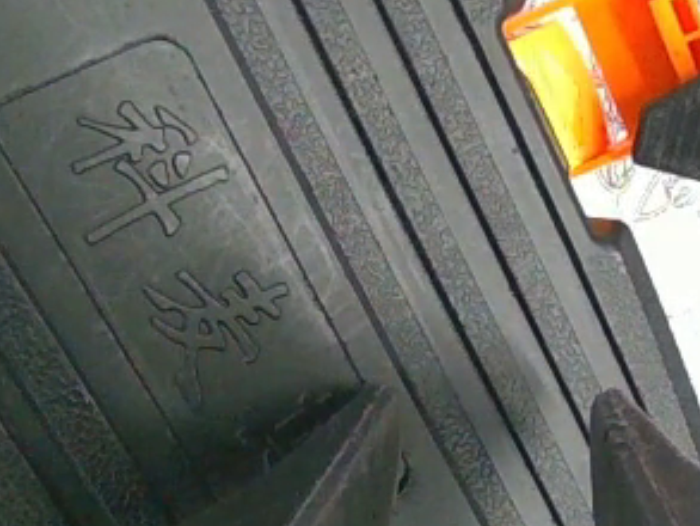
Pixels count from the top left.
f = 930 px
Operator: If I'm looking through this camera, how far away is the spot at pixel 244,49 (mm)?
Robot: Roughly 137 mm from the viewpoint.
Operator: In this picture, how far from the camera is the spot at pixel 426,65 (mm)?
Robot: It's roughly 146 mm from the lens.
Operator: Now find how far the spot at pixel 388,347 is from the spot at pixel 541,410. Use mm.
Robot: Best guess: 30 mm.
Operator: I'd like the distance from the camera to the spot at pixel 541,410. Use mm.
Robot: Somewhere near 154 mm.
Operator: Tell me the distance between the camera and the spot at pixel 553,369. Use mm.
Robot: Maybe 155 mm.
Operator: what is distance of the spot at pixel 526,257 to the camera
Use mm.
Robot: Somewhere near 152 mm.
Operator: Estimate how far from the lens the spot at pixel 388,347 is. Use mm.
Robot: 145 mm from the camera.
